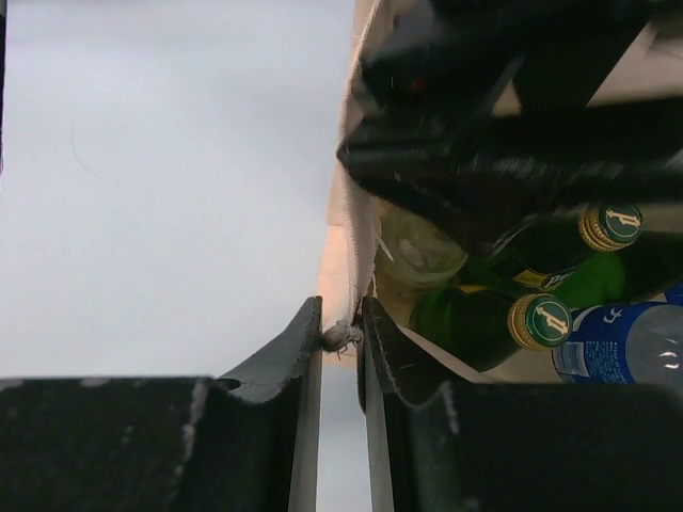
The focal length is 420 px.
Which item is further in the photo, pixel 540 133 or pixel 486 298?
pixel 486 298

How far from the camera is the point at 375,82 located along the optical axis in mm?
133

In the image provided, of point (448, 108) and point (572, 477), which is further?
point (448, 108)

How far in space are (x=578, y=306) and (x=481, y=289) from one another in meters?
0.08

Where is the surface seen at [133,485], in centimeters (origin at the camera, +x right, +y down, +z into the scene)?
(-1.5, 1.6, 3.0)

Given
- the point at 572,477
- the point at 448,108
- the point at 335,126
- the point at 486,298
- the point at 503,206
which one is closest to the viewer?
the point at 572,477

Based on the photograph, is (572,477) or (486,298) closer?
(572,477)

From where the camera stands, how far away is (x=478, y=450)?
0.03 meters

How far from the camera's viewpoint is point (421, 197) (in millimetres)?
157

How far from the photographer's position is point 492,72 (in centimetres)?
11.1

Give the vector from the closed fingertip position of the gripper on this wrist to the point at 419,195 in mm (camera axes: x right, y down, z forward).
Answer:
(29, -40, 7)

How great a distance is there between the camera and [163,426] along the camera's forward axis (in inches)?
1.27

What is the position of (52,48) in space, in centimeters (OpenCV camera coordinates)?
(-28.6, -20.4, 40.2)

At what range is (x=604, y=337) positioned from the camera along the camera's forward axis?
240 millimetres

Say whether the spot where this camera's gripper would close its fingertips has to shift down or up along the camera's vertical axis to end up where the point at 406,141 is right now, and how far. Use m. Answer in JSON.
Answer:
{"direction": "up", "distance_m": 0.052}

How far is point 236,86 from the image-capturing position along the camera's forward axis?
1.349ft

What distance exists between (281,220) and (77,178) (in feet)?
0.63

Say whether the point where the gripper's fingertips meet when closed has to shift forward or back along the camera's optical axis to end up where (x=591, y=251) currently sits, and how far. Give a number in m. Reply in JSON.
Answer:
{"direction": "forward", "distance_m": 0.083}

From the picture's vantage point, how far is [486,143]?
0.11 m

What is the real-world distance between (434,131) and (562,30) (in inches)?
1.49

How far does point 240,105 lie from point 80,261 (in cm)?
20.7

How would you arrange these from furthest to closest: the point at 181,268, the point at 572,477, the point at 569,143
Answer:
1. the point at 181,268
2. the point at 569,143
3. the point at 572,477

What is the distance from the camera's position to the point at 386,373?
8.2 centimetres

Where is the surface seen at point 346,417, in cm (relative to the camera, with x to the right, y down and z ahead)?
(0.0, 13.8, 36.0)

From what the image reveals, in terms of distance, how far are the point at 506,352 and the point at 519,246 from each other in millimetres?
83

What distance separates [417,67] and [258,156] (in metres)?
0.30

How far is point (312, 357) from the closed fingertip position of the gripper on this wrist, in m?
0.06
